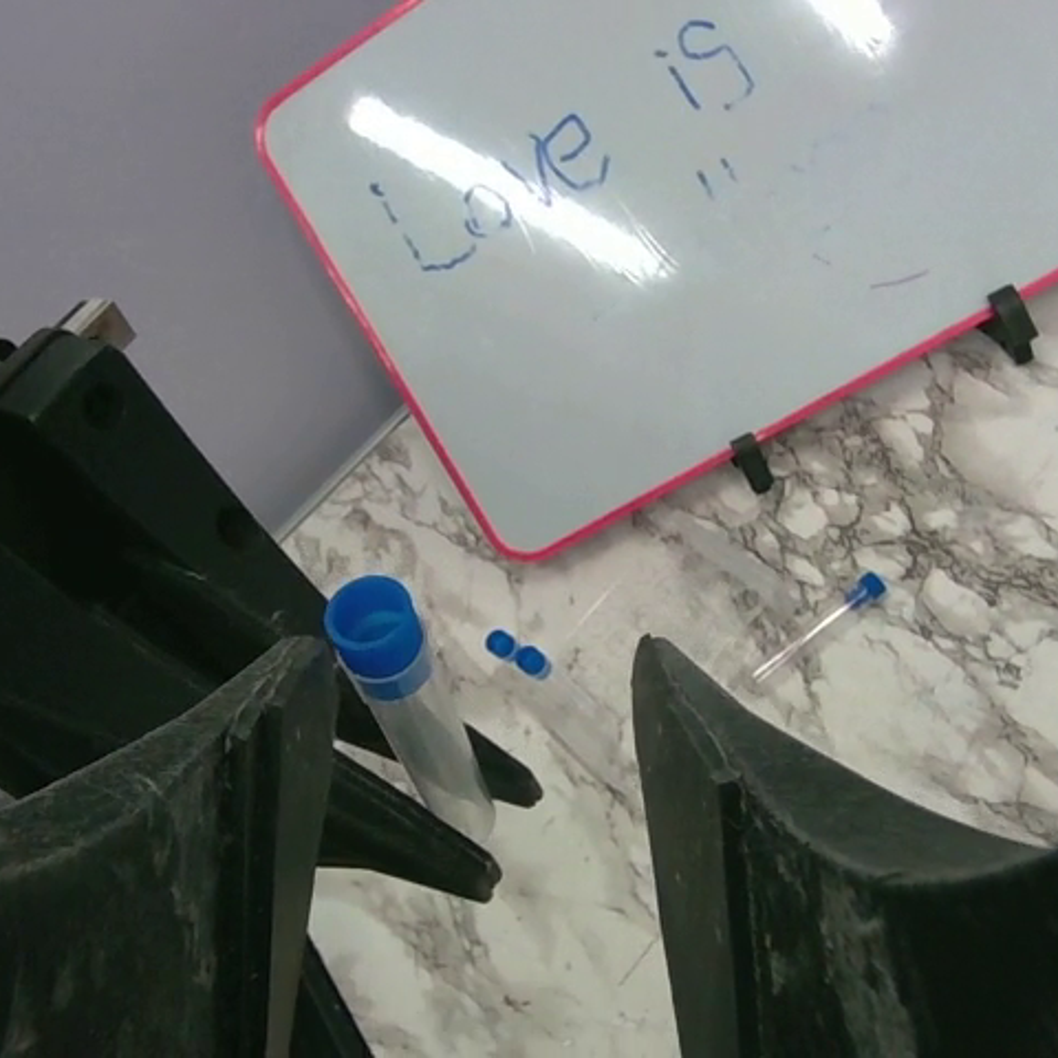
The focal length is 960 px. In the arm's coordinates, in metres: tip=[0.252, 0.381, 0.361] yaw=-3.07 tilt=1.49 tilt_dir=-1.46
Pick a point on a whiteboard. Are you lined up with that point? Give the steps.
Whiteboard: at (668, 208)
Spot straight below the gripper: (847, 997)
Error right in the image ≈ 0.001 m
Error up in the image ≈ 0.363 m
Image right, in the arm's axes = (cos(yaw), sin(yaw)) = (cos(-3.07), sin(-3.07)) = (-0.997, -0.072)
Image up, in the arm's axes = (-sin(yaw), cos(yaw)) = (0.072, -0.997)
Move = error right × image right + error up × image up = 0.001 × (-0.997, -0.072) + 0.363 × (0.072, -0.997) = (0.025, -0.362) m
Target = tip + move = (0.252, 0.381) + (0.025, -0.362) = (0.277, 0.019) m
Distance to move = √(0.025² + (-0.362)²) = 0.363 m
Lined up (within 0.02 m)? 0.363 ≥ 0.02, so no
